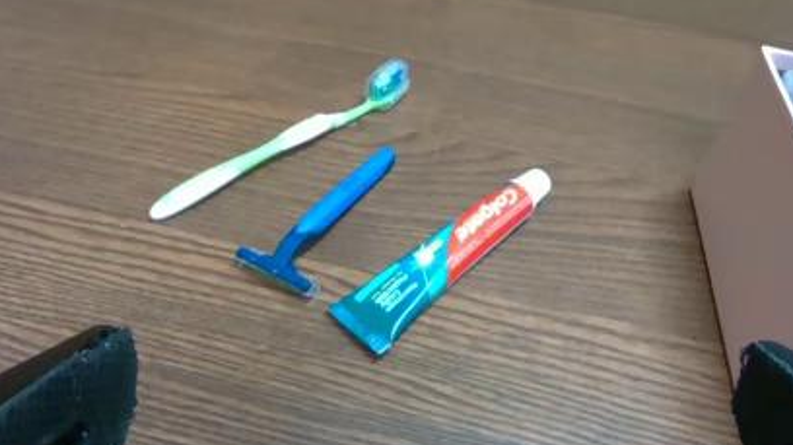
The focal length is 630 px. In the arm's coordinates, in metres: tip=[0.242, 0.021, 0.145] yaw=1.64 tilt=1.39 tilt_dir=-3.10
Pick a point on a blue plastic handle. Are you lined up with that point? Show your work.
Blue plastic handle: at (350, 189)
Spot straight below the gripper: below the image
Offset right in the image ≈ -0.022 m
Offset up in the image ≈ 0.197 m
Image right, in the arm's axes = (cos(yaw), sin(yaw)) = (cos(1.64), sin(1.64)) = (-0.069, 0.998)
Image up, in the arm's axes = (-sin(yaw), cos(yaw)) = (-0.998, -0.069)
Move = offset right × image right + offset up × image up = -0.022 × (-0.069, 0.998) + 0.197 × (-0.998, -0.069) = (-0.195, -0.036) m
Target = tip + move = (0.242, 0.021) + (-0.195, -0.036) = (0.047, -0.015) m
Length of the move = √((-0.195)² + (-0.036)²) = 0.198 m
Lined up (within 0.02 m)? 0.198 ≥ 0.02, so no
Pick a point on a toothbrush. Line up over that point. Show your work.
Toothbrush: at (389, 78)
Spot straight below the gripper: below the image
Offset right in the image ≈ -0.009 m
Offset up in the image ≈ 0.302 m
Image right, in the arm's axes = (cos(yaw), sin(yaw)) = (cos(1.64), sin(1.64)) = (-0.069, 0.998)
Image up, in the arm's axes = (-sin(yaw), cos(yaw)) = (-0.998, -0.069)
Move = offset right × image right + offset up × image up = -0.009 × (-0.069, 0.998) + 0.302 × (-0.998, -0.069) = (-0.301, -0.030) m
Target = tip + move = (0.242, 0.021) + (-0.301, -0.030) = (-0.059, -0.009) m
Length of the move = √((-0.301)² + (-0.030)²) = 0.302 m
Lined up already (within 0.02 m)? 0.302 ≥ 0.02, so no
